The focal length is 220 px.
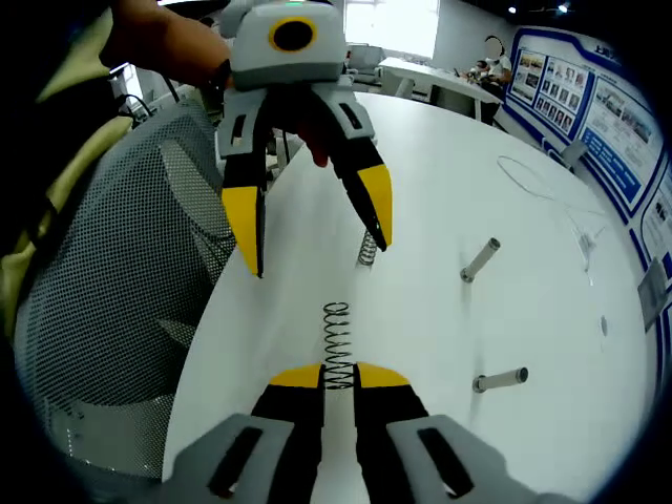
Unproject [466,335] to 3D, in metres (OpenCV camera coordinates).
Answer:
(0.116, 0.069, 0.170)

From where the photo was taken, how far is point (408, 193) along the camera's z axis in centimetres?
27.2

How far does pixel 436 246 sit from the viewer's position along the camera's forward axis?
0.225 m

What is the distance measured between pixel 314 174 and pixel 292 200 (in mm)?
58

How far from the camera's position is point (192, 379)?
14.0 centimetres

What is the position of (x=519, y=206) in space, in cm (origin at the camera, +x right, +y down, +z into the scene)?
(31.0, -9.2, 28.1)

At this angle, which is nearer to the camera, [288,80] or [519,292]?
[288,80]

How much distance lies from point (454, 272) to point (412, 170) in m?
0.177

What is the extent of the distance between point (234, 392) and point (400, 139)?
45.2 cm

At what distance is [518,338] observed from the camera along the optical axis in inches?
6.43

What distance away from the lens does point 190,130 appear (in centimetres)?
16.3

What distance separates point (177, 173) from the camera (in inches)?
6.77

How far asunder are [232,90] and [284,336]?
19.5 centimetres

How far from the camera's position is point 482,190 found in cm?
29.2

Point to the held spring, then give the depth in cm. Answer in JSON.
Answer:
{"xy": [337, 336], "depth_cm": 17.1}

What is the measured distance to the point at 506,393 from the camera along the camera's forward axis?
0.134 metres

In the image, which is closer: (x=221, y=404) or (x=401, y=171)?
(x=221, y=404)

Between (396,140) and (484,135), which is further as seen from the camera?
(484,135)
